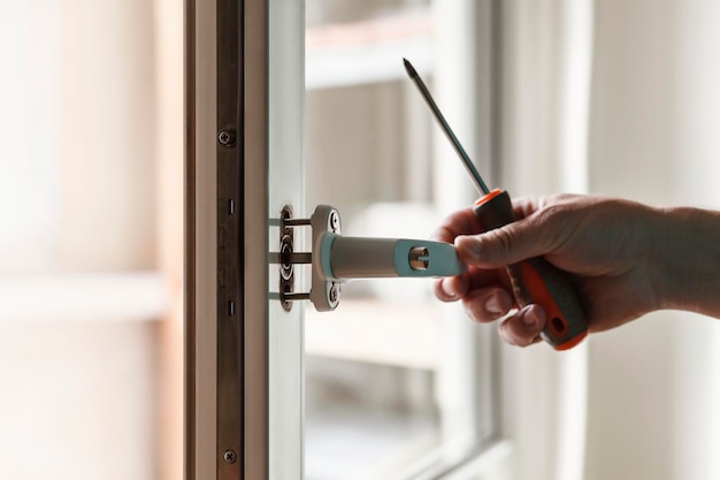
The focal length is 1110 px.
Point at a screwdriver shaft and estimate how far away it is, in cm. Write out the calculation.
Pixel: (446, 128)
Opposite edges: (404, 59), (487, 193)
Size in the image = sqrt((487 - 404)^2 + (193 - 59)^2) = 158 px
Physical size: about 10.1 cm
Distance = focal length * physical size / size in the image = 1110 * 10.1 / 158 = 71.0 cm
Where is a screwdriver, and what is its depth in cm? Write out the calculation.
Pixel: (527, 271)
Opposite edges: (403, 59), (575, 344)
Size in the image = sqrt((575 - 403)^2 + (344 - 59)^2) = 333 px
Physical size: about 22.2 cm
Distance = focal length * physical size / size in the image = 1110 * 22.2 / 333 = 74.0 cm
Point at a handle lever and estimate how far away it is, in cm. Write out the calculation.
Pixel: (359, 258)
Opposite edges: (269, 258), (465, 267)
Size in the image = sqrt((465 - 269)^2 + (267 - 258)^2) = 196 px
Physical size: about 10.2 cm
Distance = focal length * physical size / size in the image = 1110 * 10.2 / 196 = 57.8 cm
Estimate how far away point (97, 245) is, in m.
0.676
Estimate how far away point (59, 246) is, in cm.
64.7
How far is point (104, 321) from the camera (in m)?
0.672
